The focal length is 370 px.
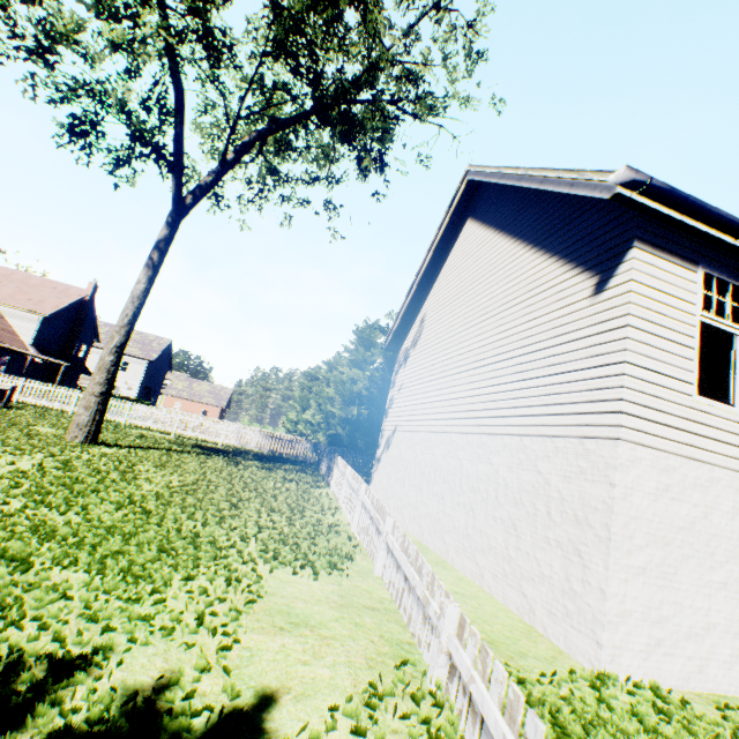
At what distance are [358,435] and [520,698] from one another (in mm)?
23547

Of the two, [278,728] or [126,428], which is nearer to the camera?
[278,728]

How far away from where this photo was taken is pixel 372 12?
42.8 ft

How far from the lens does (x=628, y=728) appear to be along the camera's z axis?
3211 mm

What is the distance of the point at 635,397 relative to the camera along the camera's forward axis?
15.5 ft

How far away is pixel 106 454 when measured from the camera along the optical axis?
10438mm

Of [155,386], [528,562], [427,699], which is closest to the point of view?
[427,699]

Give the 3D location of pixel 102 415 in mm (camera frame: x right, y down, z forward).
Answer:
(-8495, 1449, 11742)

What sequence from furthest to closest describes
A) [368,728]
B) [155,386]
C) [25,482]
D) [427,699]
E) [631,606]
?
[155,386], [25,482], [631,606], [427,699], [368,728]

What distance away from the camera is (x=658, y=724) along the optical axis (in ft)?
11.2

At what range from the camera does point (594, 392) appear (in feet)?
16.8

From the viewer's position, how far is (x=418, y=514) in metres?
9.28

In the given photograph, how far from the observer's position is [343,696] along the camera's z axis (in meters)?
2.85

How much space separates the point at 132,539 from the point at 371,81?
1654 cm

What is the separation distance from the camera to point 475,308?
929cm

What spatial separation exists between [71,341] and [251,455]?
31.2m

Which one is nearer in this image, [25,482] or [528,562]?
[528,562]

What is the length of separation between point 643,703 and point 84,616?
5239 millimetres

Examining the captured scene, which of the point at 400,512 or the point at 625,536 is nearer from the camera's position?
the point at 625,536

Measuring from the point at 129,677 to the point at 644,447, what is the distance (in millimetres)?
5748

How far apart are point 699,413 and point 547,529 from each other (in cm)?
255

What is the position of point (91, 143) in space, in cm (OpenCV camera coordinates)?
(-886, -720, 1179)

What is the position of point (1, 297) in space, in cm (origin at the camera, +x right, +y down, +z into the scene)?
(-3291, -646, 3306)
